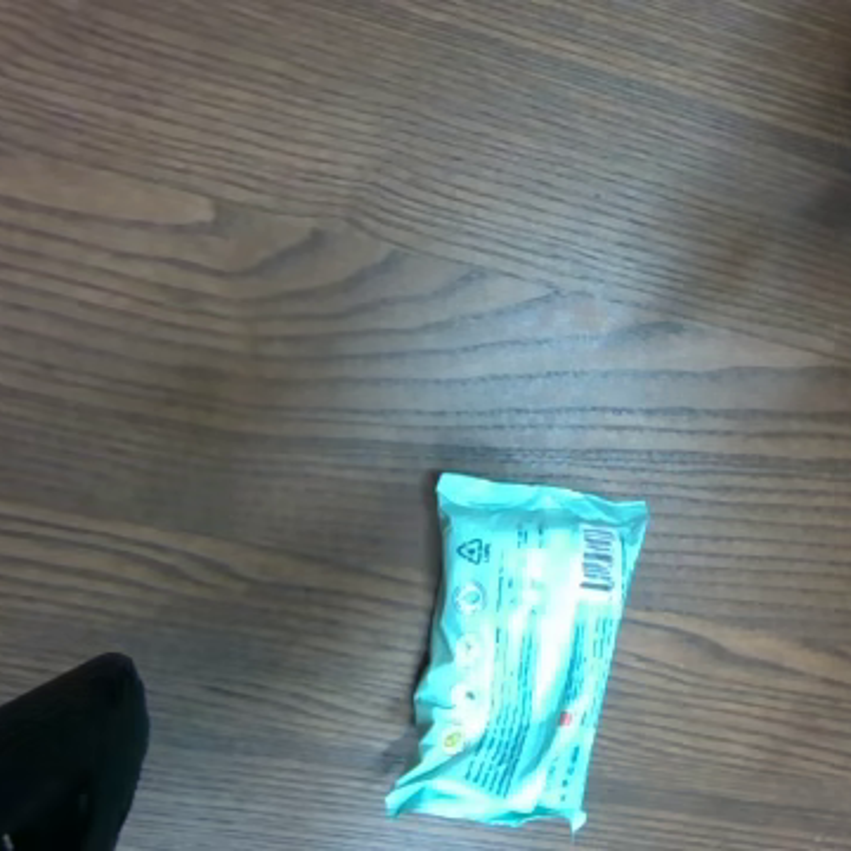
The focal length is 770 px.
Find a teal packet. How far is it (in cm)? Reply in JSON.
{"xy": [540, 542], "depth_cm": 28.7}
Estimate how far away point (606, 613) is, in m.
0.29
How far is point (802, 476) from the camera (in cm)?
33.0
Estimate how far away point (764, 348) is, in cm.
32.5
